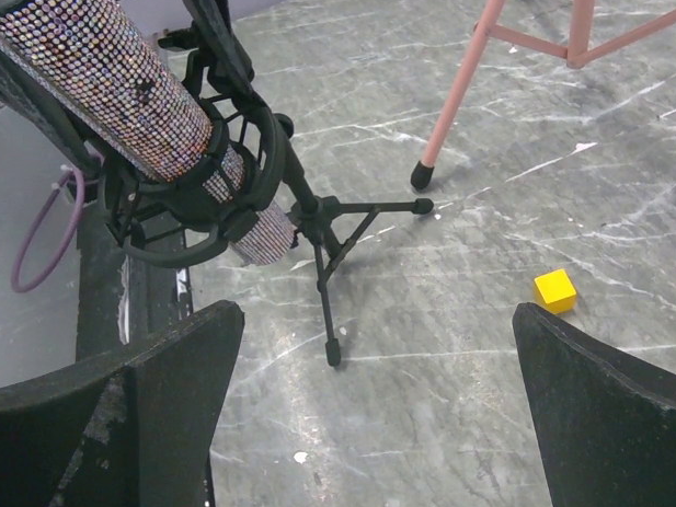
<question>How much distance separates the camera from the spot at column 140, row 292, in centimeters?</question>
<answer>50.9 centimeters</answer>
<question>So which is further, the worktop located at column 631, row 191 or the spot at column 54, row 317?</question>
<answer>the spot at column 54, row 317</answer>
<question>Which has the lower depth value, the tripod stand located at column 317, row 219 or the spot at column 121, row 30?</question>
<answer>the spot at column 121, row 30</answer>
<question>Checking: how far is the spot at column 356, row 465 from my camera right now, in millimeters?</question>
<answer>354 millimeters</answer>
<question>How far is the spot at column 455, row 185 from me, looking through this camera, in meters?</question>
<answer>0.469 meters</answer>
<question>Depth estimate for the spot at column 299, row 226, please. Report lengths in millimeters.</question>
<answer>385 millimeters</answer>
